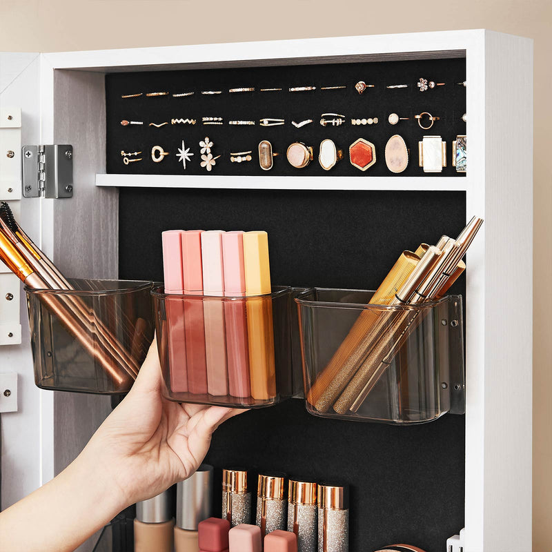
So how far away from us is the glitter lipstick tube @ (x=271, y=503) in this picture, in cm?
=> Roughly 87.4 centimeters.
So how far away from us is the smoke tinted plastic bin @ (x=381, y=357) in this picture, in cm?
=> Roughly 75.5 centimeters.
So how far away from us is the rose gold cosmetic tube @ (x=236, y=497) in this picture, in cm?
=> Roughly 89.0 centimeters.
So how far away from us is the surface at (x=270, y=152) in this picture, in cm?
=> Roughly 86.3 centimeters.
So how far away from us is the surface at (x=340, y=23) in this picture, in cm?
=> Roughly 106.1 centimeters.
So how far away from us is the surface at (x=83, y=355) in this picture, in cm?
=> Roughly 83.9 centimeters.
